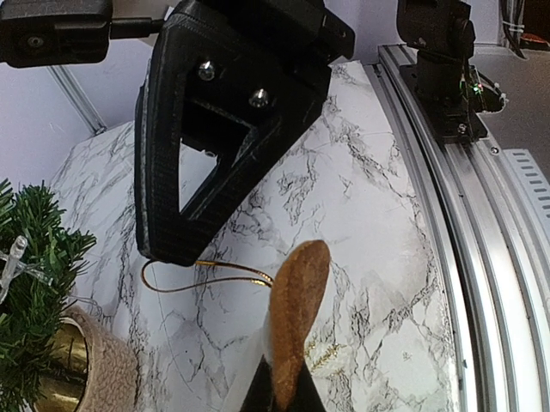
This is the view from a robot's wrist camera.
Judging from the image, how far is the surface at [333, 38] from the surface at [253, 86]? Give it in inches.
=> About 1.4 in.
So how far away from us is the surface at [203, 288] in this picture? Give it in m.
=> About 0.253 m.
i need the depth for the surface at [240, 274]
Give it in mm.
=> About 254 mm.
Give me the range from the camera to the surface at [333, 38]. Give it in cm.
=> About 9.1 cm.
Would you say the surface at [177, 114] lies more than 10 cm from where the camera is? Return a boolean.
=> False
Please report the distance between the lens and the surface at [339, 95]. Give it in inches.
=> About 15.4 in.
